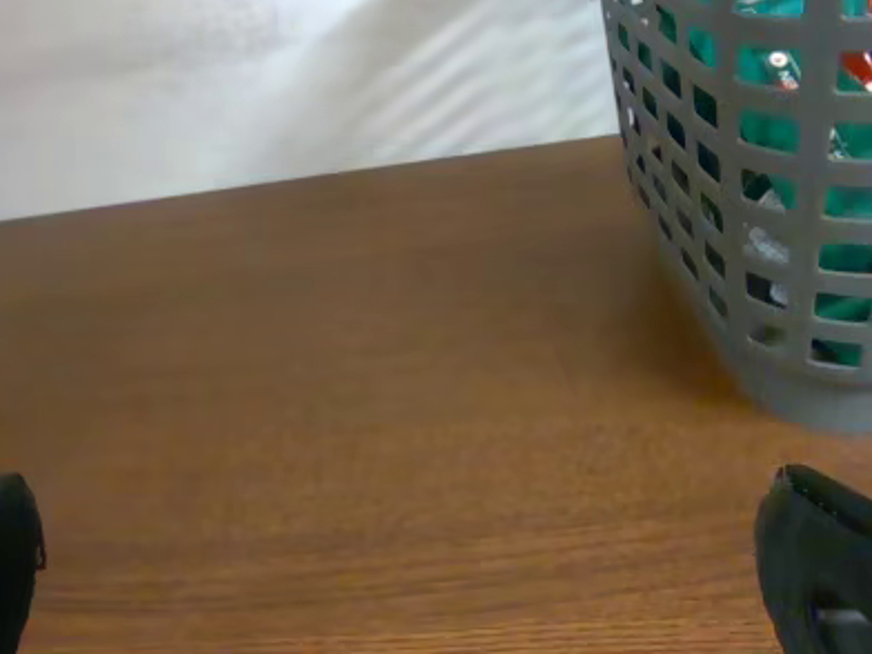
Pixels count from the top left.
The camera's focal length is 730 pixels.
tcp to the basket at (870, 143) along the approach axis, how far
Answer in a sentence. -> The approach-axis offset between the TCP and the basket at (870, 143) is 15 cm.
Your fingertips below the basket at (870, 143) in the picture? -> Yes.
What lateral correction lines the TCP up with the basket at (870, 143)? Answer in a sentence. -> Taken left-right from the claw, the basket at (870, 143) is located 15 cm right.
